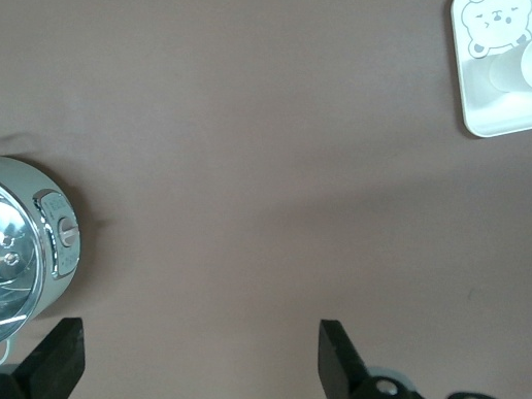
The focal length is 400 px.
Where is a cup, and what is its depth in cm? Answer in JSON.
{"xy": [522, 69], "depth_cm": 50.6}
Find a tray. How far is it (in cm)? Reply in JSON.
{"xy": [503, 12], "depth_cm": 57.7}
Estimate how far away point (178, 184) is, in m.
0.614
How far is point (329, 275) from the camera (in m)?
0.630
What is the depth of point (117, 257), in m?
0.629
